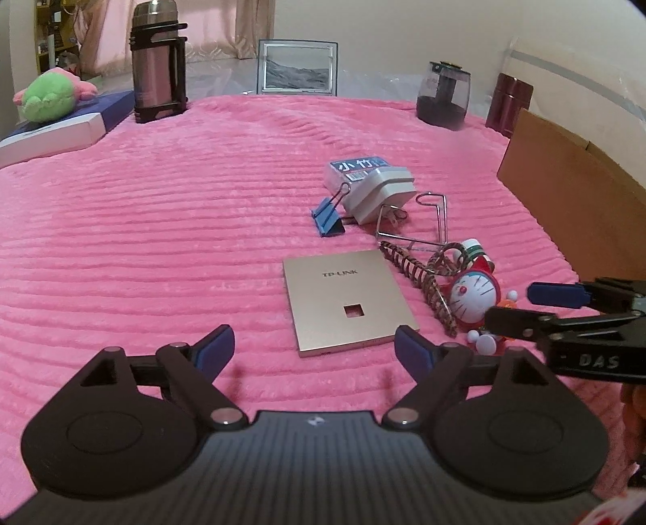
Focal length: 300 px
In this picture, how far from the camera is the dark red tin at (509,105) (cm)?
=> The camera is 61.5cm from the dark red tin at (509,105).
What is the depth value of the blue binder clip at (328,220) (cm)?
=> The camera is 28.9cm from the blue binder clip at (328,220).
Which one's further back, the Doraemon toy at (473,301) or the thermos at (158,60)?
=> The thermos is farther.
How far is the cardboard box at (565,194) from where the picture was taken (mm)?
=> Approximately 273mm.
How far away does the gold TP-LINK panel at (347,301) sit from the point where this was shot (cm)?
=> Estimated at 21.4cm.
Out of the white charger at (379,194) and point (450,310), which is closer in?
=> Point (450,310).
